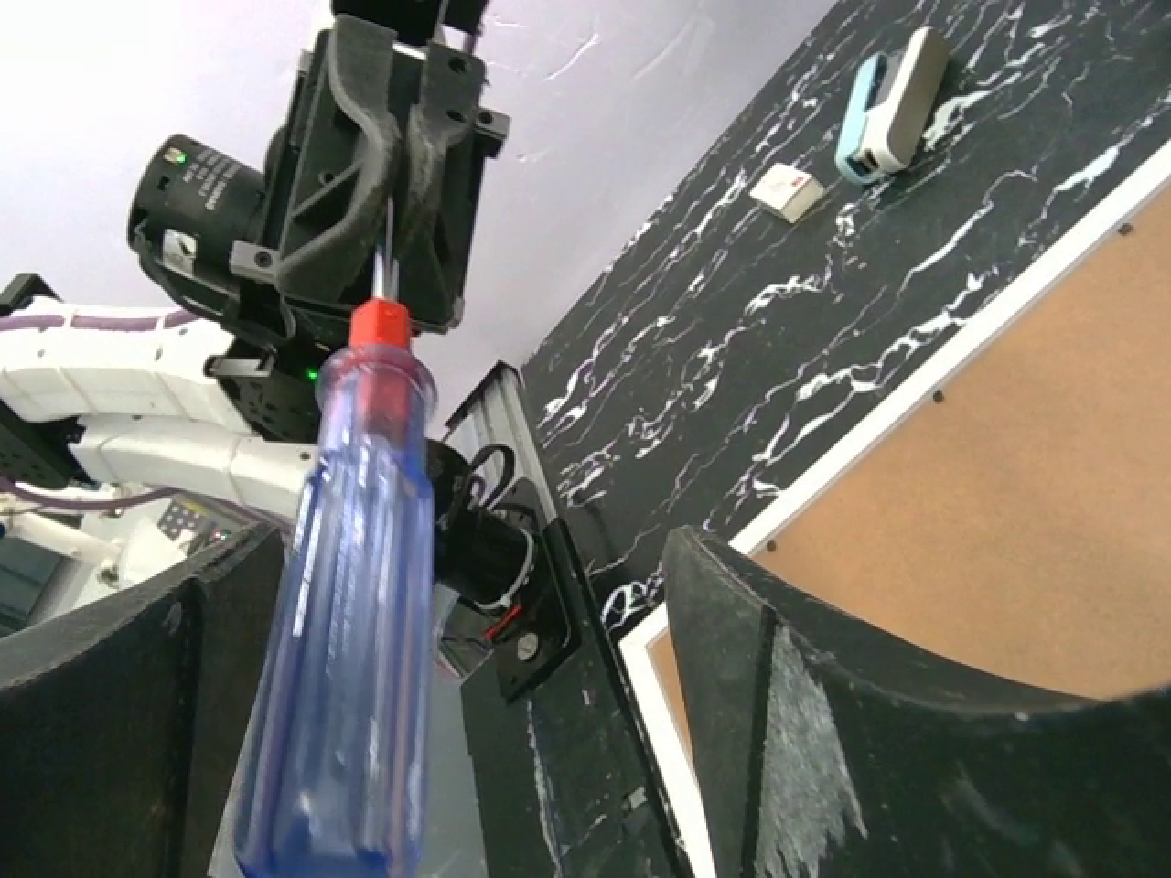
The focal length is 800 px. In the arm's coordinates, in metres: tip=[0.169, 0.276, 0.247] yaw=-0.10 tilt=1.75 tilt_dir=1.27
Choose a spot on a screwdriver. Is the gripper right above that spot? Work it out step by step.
Screwdriver: pixel (328, 809)
Going straight down, the gripper lands at: (468, 540)
Error right in the image ≈ -0.002 m
Error up in the image ≈ -0.060 m
Image right, in the arm's axes = (cos(yaw), sin(yaw)) = (cos(-0.10), sin(-0.10)) = (0.995, -0.100)
Image up, in the arm's axes = (-sin(yaw), cos(yaw)) = (0.100, 0.995)
Move = error right * image right + error up * image up = -0.002 * (0.995, -0.100) + (-0.060) * (0.100, 0.995) = (-0.008, -0.059) m
New position = tip + move = (0.169, 0.276) + (-0.008, -0.059) = (0.161, 0.217) m
Length of the move = sqrt((-0.008)^2 + (-0.059)^2) = 0.060 m
Lined up (within 0.02 m)? 0.060 >= 0.02, so no
